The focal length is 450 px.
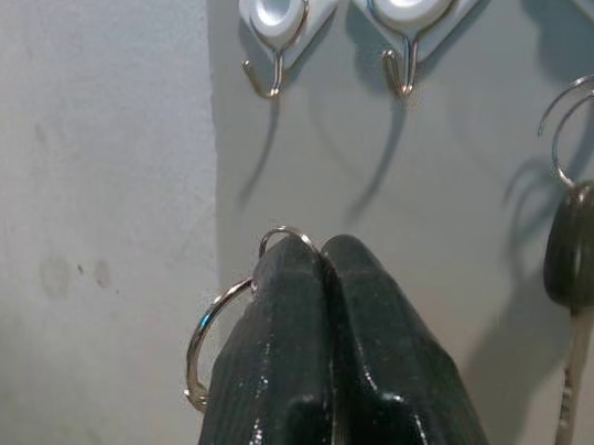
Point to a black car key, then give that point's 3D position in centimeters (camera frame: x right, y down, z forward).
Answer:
[583,246], at (6.6, 0.5, 10.3)

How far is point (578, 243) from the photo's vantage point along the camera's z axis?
104 millimetres

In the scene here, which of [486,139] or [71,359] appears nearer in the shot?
[486,139]

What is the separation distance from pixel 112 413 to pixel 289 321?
15.13 inches

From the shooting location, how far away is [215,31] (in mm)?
210

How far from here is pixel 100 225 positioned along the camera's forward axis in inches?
13.02

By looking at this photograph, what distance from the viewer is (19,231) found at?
0.456 m

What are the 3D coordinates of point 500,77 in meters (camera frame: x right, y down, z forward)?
(0.059, -0.042, 0.131)

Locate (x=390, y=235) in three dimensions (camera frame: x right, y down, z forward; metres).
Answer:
(0.034, 0.005, 0.165)

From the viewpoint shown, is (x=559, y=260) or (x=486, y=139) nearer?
(x=559, y=260)

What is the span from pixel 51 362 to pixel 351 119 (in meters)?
0.451

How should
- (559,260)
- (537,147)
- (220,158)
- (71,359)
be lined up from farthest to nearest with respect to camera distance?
(71,359) > (220,158) > (537,147) > (559,260)

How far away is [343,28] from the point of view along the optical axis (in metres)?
0.163

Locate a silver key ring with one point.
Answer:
[222, 311]

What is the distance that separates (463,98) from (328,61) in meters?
0.055

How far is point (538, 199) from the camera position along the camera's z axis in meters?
0.130

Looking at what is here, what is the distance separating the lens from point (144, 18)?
0.248 m

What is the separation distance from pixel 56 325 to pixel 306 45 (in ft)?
1.288

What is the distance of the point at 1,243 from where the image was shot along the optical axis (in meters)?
0.504
